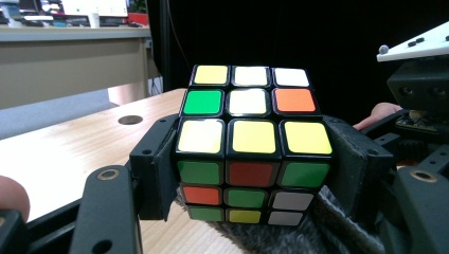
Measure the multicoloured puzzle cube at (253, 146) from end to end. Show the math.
Real size: about 8.5 cm
Edges: (249, 222), (258, 67)
Size in pixels = sqrt((258 - 249)^2 + (222 - 67)^2) = 155 px
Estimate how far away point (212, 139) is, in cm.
8.7
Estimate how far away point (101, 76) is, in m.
1.56
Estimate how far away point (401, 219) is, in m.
0.06
